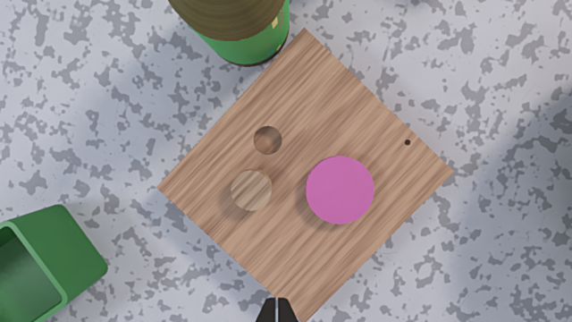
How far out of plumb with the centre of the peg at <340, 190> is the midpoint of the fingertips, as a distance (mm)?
44 mm.
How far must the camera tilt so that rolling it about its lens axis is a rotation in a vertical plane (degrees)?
86°.
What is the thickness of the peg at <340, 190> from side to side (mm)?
47 mm.
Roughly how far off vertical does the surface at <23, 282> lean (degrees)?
90°.
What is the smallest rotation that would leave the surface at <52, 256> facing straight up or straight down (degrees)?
90°.
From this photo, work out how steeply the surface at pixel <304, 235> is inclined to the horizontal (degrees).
0°.
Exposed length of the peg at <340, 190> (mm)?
10 mm.
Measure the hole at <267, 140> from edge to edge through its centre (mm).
20 mm.
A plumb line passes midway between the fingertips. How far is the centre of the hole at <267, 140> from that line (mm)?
57 mm.
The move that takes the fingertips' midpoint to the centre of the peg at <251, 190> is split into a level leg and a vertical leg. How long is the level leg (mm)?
31 mm.
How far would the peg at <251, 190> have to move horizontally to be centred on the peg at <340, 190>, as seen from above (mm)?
60 mm.
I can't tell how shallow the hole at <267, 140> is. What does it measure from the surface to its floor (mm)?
8 mm.
